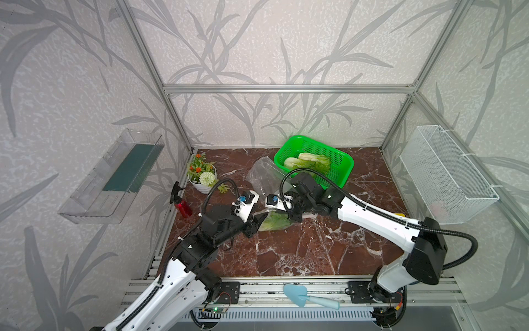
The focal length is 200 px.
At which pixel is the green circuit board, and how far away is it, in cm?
(213, 310), 71.7 cm
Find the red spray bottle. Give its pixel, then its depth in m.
(185, 211), 0.916 m
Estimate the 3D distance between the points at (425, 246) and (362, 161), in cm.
79.7
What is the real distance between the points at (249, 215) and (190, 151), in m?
0.82
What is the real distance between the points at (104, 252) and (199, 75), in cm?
77.5
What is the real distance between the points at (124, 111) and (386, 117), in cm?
122.2
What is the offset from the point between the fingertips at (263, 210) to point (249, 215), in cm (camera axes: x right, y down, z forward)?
-3.7, -0.8, -9.8
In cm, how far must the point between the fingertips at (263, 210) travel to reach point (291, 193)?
11.3
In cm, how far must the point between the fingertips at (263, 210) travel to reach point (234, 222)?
13.4
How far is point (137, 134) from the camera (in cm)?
77.9
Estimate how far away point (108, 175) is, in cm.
68.1
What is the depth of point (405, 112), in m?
1.04
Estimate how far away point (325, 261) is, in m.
0.82
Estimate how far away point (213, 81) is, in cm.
94.8
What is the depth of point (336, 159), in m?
1.12
